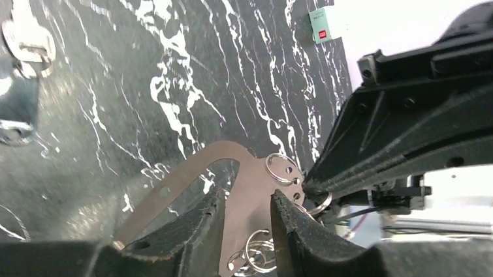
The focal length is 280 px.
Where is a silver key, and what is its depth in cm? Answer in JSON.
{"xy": [30, 39], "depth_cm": 16.6}
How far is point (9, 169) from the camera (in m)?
0.155
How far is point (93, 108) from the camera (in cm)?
19.4
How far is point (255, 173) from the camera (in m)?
0.185
